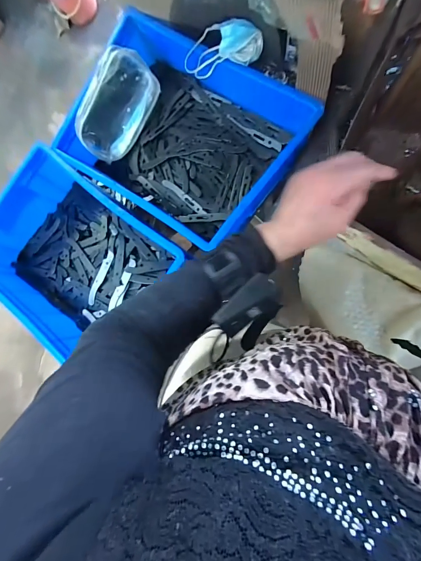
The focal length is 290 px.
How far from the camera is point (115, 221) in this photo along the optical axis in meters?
0.64

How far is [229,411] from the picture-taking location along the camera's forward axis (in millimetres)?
179

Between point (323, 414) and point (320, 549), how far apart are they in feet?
0.20

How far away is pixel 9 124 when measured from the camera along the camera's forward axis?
1594 millimetres

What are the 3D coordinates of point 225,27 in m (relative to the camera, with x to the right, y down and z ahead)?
(0.024, -0.402, 0.461)

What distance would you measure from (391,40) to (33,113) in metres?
1.84

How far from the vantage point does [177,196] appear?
0.60 m

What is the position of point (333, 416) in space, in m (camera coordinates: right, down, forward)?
(0.069, 0.076, 0.161)

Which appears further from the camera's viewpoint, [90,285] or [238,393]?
[90,285]

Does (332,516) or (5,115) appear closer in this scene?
(332,516)

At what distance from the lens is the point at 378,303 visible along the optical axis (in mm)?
483

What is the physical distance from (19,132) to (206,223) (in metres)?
1.65

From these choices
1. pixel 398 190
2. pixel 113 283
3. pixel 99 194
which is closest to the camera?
pixel 398 190

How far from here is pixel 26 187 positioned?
609 millimetres

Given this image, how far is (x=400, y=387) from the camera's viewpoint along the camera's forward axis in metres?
0.18

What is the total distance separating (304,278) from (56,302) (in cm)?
54.0

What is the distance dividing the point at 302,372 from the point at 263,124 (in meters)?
0.53

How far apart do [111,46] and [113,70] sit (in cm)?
4.4

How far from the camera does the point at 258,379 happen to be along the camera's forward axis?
190 mm

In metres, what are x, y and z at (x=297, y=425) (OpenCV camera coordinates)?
(0.049, 0.081, 0.163)

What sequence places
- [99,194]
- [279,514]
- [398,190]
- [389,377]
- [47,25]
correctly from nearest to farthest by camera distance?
[279,514] → [389,377] → [398,190] → [99,194] → [47,25]

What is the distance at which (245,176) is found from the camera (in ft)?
1.86
